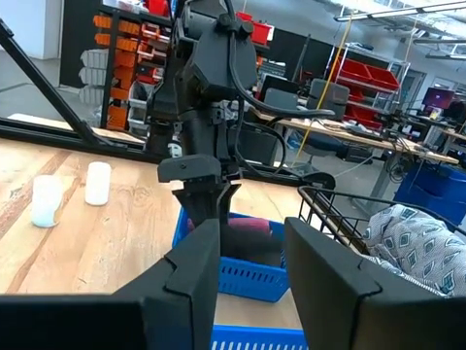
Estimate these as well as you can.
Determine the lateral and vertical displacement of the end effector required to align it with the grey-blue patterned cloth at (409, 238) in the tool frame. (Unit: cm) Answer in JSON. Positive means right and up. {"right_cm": 21.6, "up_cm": -14.8}
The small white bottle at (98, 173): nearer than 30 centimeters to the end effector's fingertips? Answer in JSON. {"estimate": false}
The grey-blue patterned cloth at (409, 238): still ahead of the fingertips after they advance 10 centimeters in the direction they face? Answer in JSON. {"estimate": true}
